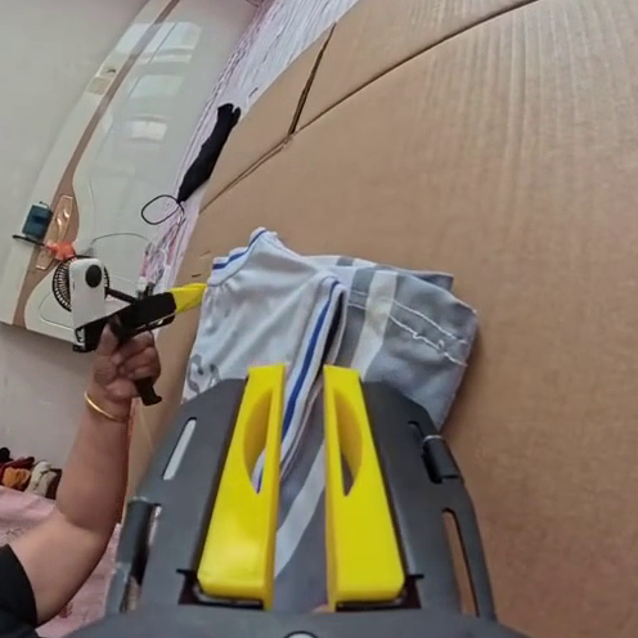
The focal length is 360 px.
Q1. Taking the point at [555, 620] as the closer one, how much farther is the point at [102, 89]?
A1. 6.2 ft

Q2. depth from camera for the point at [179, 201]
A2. 5.9 ft

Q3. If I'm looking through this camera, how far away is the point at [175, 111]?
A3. 7.2 ft

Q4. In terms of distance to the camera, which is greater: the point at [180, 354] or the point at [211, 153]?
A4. the point at [211, 153]

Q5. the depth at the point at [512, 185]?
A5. 0.8 ft

